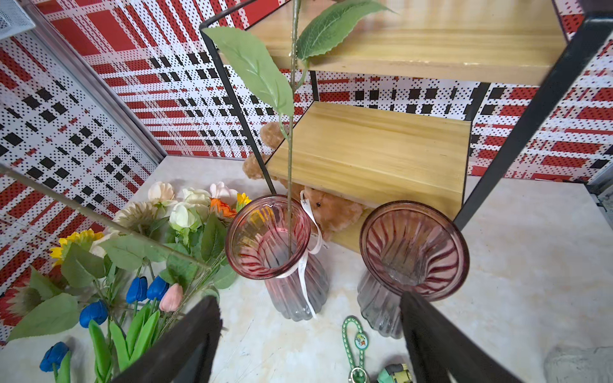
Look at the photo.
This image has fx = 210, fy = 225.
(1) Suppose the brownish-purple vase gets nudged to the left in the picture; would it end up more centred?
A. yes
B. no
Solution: A
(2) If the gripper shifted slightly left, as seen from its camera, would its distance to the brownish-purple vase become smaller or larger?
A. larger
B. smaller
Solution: A
